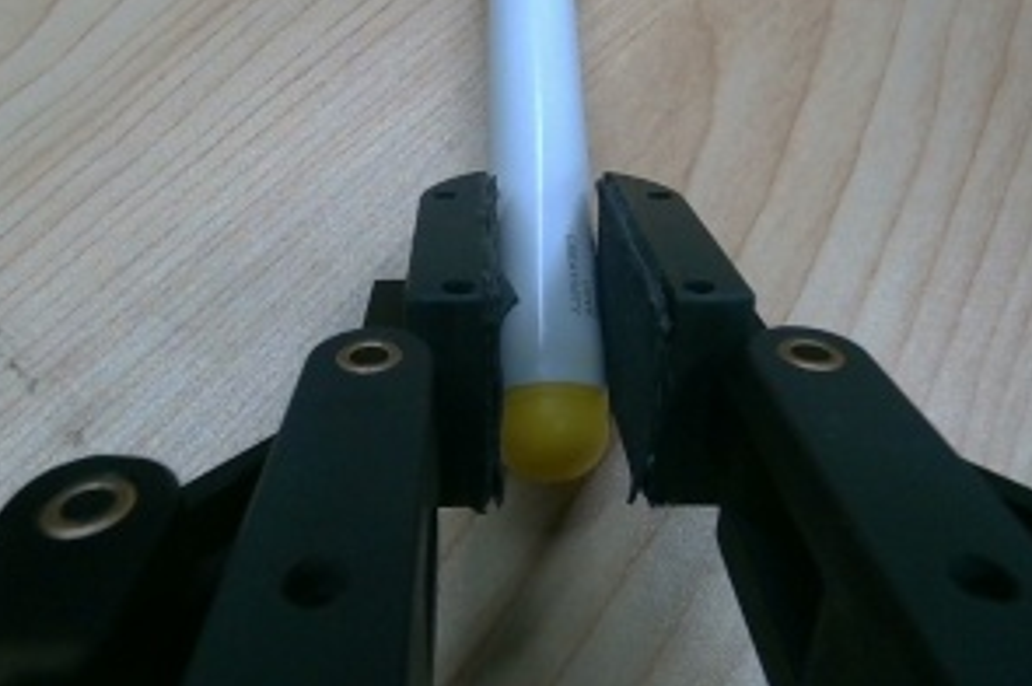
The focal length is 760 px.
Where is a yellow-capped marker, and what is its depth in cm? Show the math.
Location: (540, 183)
Edges: (490, 167), (588, 163)
Size in the image = sqrt((588 - 490)**2 + (167 - 163)**2) = 98 px
Physical size ~ 1.3 cm
Depth = focal length * physical size / size in the image = 760 * 1.3 / 98 = 10.1 cm
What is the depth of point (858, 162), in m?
0.12
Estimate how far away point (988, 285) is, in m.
0.11
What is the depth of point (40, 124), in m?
0.12
